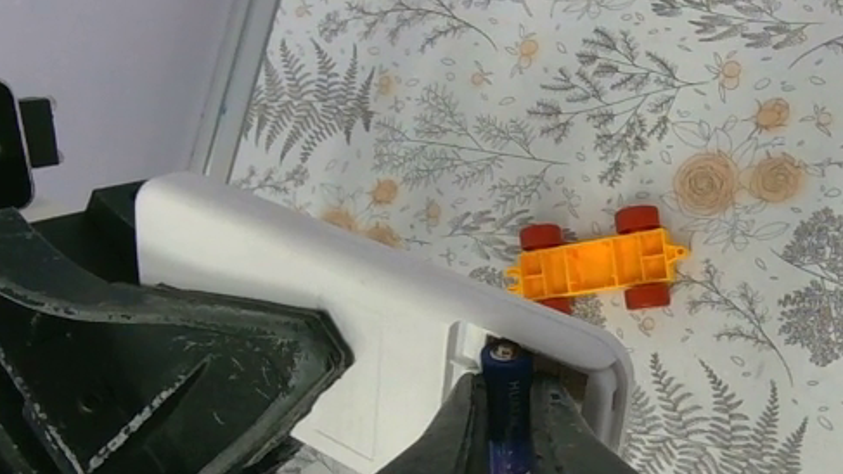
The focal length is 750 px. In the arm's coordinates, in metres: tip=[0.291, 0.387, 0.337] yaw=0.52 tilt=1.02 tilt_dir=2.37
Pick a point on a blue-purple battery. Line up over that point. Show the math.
Blue-purple battery: pixel (504, 358)
Where the gripper would land: (744, 368)
Error right in the image ≈ 0.004 m
Error up in the image ≈ 0.007 m
Image right, in the arm's axes = (cos(yaw), sin(yaw)) = (cos(0.52), sin(0.52)) = (0.868, 0.497)
Image up, in the arm's axes = (-sin(yaw), cos(yaw)) = (-0.497, 0.868)
Move = error right × image right + error up × image up = 0.004 × (0.868, 0.497) + 0.007 × (-0.497, 0.868) = (0.000, 0.008) m
Goal = tip + move = (0.291, 0.387) + (0.000, 0.008) = (0.291, 0.395) m
Length of the move = √(0.000² + 0.008²) = 0.008 m
Lined up already (within 0.02 m)? 0.008 < 0.02, so yes
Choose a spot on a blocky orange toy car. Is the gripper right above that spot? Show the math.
Blocky orange toy car: pixel (627, 260)
Where the gripper would land: (744, 368)
Error right in the image ≈ -0.064 m
Error up in the image ≈ 0.067 m
Image right, in the arm's axes = (cos(yaw), sin(yaw)) = (cos(0.52), sin(0.52)) = (0.868, 0.497)
Image up, in the arm's axes = (-sin(yaw), cos(yaw)) = (-0.497, 0.868)
Move = error right × image right + error up × image up = -0.064 × (0.868, 0.497) + 0.067 × (-0.497, 0.868) = (-0.089, 0.026) m
Goal = tip + move = (0.291, 0.387) + (-0.089, 0.026) = (0.202, 0.413) m
Length of the move = √((-0.089)² + 0.026²) = 0.093 m
Lined up (within 0.02 m)? 0.093 ≥ 0.02, so no
